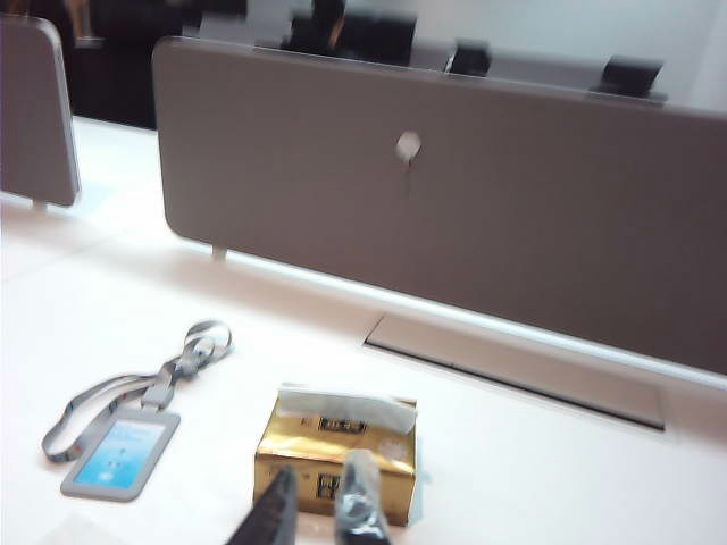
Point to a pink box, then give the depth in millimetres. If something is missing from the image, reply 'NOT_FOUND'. NOT_FOUND
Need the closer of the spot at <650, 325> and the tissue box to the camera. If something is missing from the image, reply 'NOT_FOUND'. the tissue box
